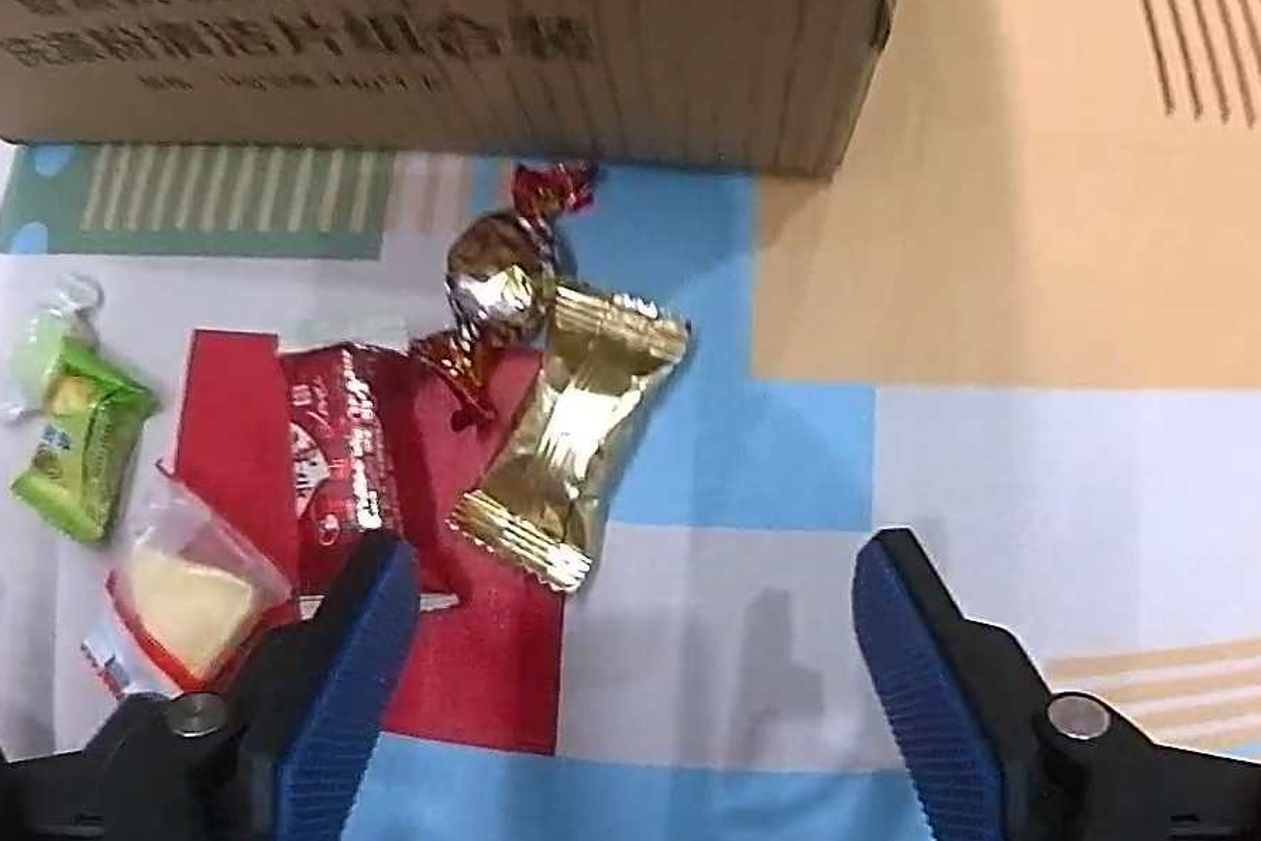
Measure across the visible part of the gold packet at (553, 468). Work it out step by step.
True span ~ 5.9 cm
Opposite edges: (512, 561), (631, 298)
Apparent span = sqrt((631 - 512)**2 + (561 - 298)**2) = 289 px
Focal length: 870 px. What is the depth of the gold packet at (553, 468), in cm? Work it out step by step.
Depth = focal length * true span / apparent span = 870 * 5.9 / 289 = 17.8 cm
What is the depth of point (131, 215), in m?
0.205
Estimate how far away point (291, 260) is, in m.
0.197
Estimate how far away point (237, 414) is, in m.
0.188
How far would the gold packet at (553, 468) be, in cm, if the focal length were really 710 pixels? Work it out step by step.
Depth = focal length * true span / apparent span = 710 * 5.9 / 289 = 14.5 cm
